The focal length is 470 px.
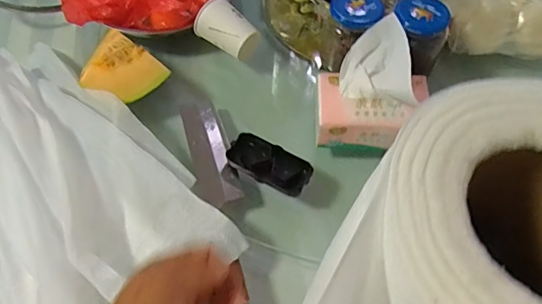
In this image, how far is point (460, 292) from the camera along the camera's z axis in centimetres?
16.7

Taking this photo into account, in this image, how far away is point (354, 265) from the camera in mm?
184

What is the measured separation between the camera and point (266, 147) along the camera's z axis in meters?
0.627

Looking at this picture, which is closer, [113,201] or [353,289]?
[353,289]

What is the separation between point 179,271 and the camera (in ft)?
1.179

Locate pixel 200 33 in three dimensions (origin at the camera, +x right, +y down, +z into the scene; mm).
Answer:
(-109, -183, 716)

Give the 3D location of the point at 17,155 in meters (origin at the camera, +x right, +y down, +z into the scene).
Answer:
(-0.315, 0.004, 0.571)

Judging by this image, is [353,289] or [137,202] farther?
[137,202]

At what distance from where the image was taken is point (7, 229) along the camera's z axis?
1.823ft

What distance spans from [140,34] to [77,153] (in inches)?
8.99

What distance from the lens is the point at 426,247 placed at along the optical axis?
0.176 metres

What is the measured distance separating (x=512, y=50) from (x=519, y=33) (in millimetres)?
29

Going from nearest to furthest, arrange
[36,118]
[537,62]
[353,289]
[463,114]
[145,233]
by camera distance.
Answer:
[353,289] < [463,114] < [145,233] < [36,118] < [537,62]

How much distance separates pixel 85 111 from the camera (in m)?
0.652

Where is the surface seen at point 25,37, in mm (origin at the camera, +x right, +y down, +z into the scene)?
(-429, -200, 797)

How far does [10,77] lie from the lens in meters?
0.650

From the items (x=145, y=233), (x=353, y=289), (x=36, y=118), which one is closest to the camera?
(x=353, y=289)

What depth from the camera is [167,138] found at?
680 millimetres

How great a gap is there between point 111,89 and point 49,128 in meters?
0.097

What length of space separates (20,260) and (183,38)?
424 mm

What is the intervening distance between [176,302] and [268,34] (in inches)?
21.42

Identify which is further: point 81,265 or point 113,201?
point 113,201

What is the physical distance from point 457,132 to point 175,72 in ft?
2.029
